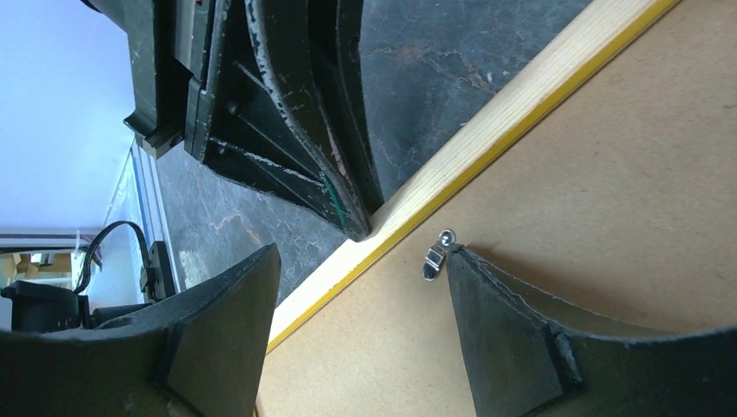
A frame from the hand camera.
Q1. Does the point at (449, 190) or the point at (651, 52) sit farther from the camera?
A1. The point at (449, 190) is further away.

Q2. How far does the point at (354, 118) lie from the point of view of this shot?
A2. Approximately 14.9 centimetres.

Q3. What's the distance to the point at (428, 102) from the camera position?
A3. 18.2 centimetres.

